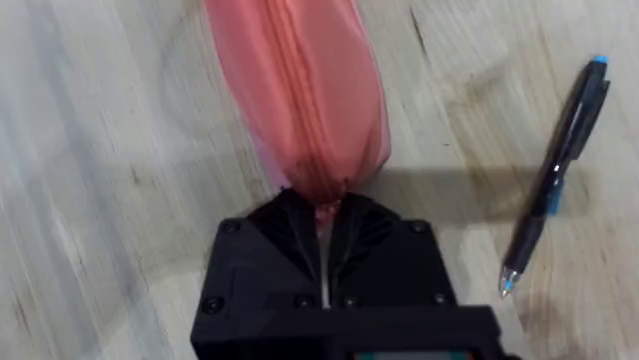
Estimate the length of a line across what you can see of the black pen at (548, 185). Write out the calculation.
Real size ≈ 14.9 cm
Edges: (502, 295), (604, 56)
Size in the image = √((604 - 502)² + (295 - 56)²) = 260 px
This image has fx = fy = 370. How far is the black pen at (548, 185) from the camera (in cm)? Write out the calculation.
Depth = focal length × real size / size in the image = 370 × 14.9 / 260 = 21.2 cm
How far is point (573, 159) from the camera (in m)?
0.210
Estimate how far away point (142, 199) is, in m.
0.255
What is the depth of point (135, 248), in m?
0.258
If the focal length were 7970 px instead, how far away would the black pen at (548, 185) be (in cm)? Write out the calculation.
Depth = focal length × real size / size in the image = 7970 × 14.9 / 260 = 456.7 cm
